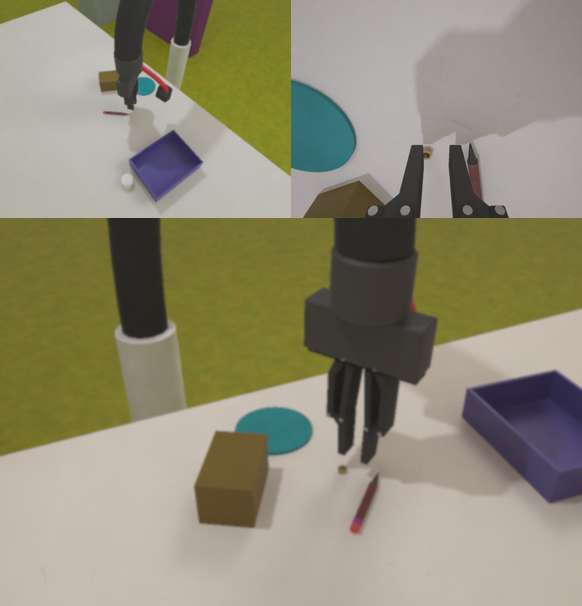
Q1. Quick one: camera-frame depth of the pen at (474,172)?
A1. The camera is 152 millimeters from the pen at (474,172).

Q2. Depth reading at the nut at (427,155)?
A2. It's about 153 millimeters away.

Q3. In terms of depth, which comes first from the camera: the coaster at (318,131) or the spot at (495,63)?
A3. Going with the spot at (495,63).

